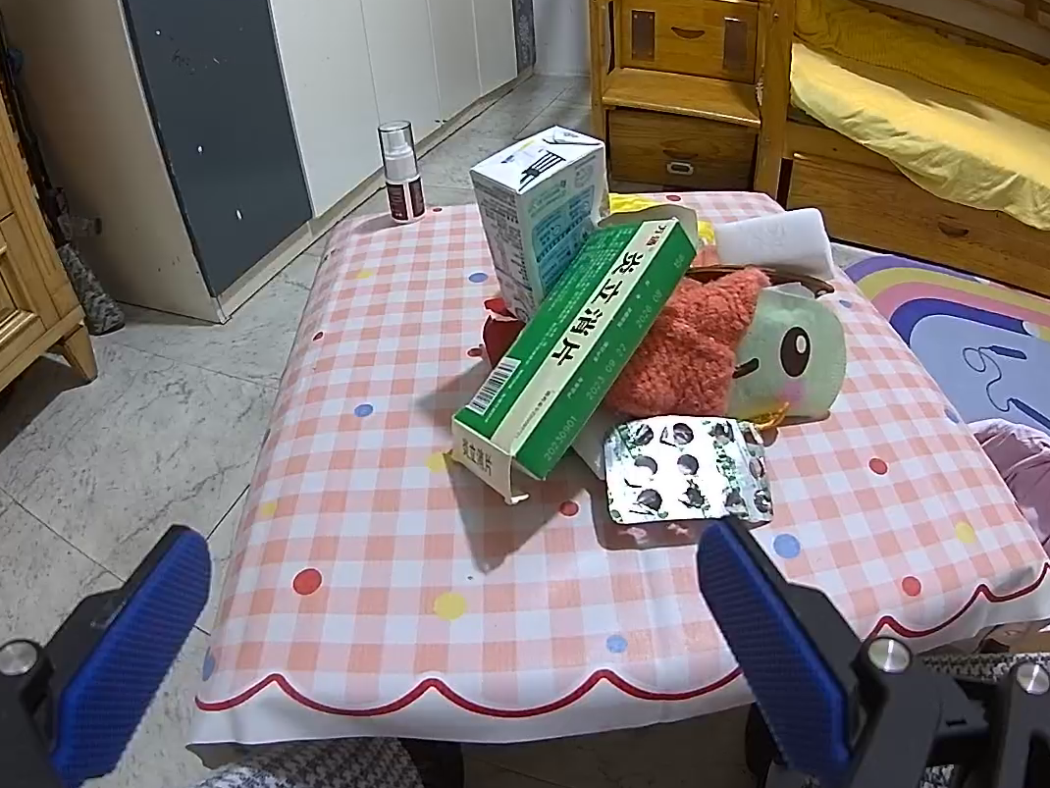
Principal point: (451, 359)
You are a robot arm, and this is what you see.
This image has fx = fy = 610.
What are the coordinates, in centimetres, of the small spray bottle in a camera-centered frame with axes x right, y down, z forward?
(-5.2, -17.1, 55.3)
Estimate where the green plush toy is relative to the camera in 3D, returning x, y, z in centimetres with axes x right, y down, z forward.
(19.2, -0.6, 30.9)
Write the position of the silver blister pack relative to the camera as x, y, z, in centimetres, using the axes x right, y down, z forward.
(11.3, 5.3, 27.8)
